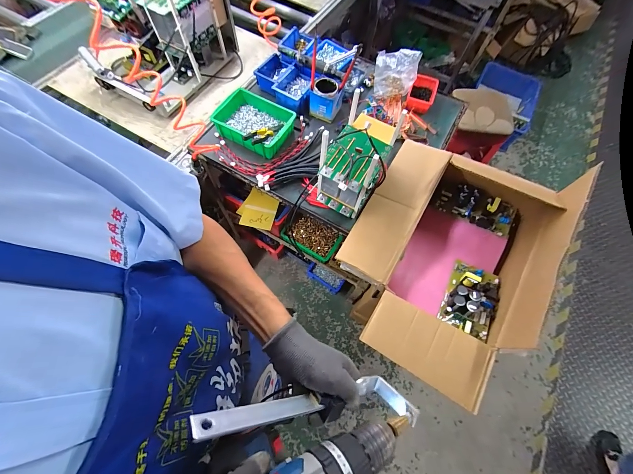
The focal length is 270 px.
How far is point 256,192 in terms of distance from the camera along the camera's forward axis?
1152 mm

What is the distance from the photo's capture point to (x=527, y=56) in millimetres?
1976

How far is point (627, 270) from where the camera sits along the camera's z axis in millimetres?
1542

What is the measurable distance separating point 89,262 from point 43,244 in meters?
0.029

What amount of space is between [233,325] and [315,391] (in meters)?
0.139

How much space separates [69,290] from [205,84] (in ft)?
3.567

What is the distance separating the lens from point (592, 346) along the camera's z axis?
1.408 m

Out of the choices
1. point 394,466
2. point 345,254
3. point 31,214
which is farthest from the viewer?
point 394,466

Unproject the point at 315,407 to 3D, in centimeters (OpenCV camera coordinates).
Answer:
(-0.1, 19.1, 30.2)

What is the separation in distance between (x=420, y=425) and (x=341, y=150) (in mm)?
1309

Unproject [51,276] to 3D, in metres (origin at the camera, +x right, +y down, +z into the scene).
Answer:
(-0.165, 0.025, 0.168)

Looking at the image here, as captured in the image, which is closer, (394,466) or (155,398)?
(155,398)

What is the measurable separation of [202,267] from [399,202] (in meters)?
0.654

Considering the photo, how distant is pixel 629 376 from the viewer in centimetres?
135.6

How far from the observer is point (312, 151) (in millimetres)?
949

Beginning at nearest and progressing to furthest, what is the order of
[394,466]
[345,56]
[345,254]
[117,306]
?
[117,306], [345,254], [345,56], [394,466]

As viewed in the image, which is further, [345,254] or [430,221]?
[430,221]

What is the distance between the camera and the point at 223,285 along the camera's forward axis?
1.189 feet

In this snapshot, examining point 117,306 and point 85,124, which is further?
point 85,124

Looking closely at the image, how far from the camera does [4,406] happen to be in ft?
0.440

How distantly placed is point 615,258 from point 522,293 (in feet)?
5.052

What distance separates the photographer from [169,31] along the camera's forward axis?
885mm

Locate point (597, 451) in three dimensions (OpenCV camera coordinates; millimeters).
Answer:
(1266, 970, 1215)
